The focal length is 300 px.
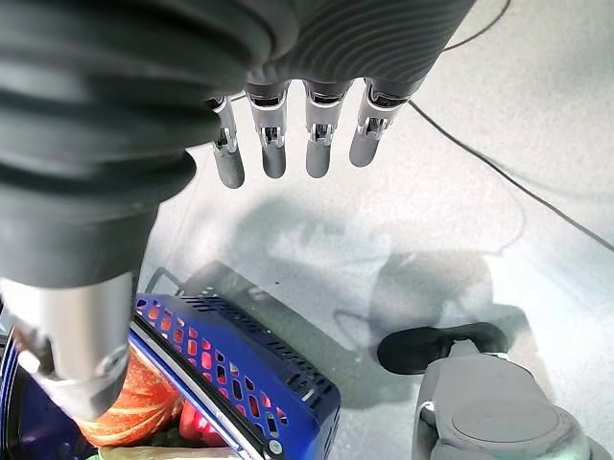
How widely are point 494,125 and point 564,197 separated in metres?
0.167

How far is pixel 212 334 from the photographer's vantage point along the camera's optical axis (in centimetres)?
41.3

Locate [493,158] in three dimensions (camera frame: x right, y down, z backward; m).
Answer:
(0.353, -0.154, -0.539)

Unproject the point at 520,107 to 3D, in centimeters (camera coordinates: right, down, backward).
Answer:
(39.5, -24.0, -53.2)

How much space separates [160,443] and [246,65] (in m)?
0.526

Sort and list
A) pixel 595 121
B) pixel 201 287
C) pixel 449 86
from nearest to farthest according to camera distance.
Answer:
pixel 595 121 → pixel 449 86 → pixel 201 287

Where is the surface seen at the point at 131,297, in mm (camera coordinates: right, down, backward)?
(-35, 11, -67)

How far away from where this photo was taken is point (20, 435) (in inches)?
17.61

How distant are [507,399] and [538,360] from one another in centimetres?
38.3

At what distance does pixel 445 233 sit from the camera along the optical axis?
0.557 m

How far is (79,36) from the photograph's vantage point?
0.122 feet

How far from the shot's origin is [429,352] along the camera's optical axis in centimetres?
51.4

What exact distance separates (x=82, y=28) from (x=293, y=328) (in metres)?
0.646

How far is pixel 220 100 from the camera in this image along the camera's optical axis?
0.109 metres

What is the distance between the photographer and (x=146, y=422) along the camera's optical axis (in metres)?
0.440

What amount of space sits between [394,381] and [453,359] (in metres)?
0.294

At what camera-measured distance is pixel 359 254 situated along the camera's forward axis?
61.1cm

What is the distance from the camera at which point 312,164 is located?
17.7 cm

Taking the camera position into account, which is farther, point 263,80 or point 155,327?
point 155,327

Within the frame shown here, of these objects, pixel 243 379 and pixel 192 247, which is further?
pixel 192 247

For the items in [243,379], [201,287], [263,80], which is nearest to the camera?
[263,80]

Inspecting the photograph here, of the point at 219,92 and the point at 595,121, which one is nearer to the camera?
the point at 219,92

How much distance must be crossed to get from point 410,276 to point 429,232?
3.50 inches
